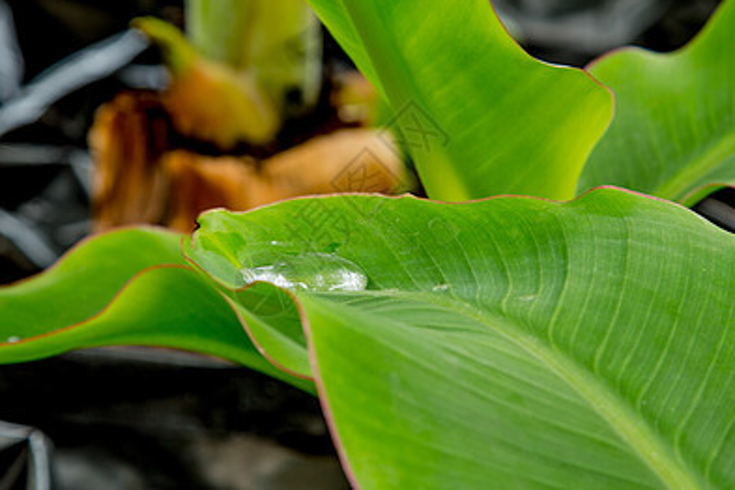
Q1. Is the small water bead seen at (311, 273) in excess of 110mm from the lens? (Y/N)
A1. Y

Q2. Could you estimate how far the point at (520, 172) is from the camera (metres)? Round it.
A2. The depth is 0.28m.

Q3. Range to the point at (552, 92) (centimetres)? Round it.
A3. Close to 27cm.

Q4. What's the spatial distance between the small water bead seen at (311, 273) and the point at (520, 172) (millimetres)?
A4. Straight line: 77mm.

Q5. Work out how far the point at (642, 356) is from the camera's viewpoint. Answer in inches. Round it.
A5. Roughly 8in.

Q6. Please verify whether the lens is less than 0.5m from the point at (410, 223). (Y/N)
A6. Y

